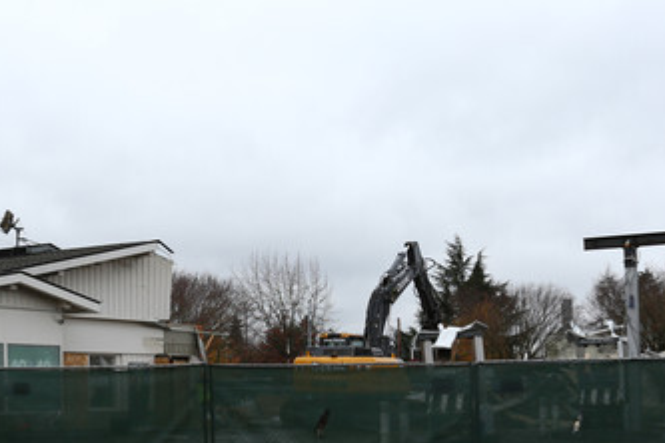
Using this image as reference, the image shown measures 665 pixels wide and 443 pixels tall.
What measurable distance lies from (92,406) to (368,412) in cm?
354

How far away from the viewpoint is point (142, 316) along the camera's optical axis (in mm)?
25467

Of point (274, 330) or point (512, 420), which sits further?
point (274, 330)

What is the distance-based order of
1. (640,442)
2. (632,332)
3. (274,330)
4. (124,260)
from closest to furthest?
(640,442) → (632,332) → (124,260) → (274,330)

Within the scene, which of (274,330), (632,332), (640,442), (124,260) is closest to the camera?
(640,442)

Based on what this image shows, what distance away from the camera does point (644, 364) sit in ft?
39.8

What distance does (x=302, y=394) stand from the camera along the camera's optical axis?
1243 centimetres

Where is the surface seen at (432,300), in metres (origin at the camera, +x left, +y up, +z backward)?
(-2.92, -2.35, -30.36)

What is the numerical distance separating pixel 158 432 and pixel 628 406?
18.5 feet

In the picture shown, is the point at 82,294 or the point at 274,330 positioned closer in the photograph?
the point at 82,294

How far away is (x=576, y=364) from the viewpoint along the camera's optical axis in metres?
12.1

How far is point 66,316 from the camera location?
22791mm

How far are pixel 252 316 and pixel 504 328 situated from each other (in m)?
17.0

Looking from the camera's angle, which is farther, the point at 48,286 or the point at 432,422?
the point at 48,286

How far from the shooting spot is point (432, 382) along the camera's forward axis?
1236 cm

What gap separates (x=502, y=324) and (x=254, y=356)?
1689 cm

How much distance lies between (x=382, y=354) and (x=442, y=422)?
53.4 ft

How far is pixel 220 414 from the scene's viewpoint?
12.5 meters

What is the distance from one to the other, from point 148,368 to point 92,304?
10.3 metres

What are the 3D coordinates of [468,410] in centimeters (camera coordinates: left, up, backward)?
(-161, -225, -1221)

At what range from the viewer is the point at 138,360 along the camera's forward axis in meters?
25.2

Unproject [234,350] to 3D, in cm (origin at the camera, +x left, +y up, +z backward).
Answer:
(633, -834, -6536)

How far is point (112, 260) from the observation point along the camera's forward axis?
2445 centimetres
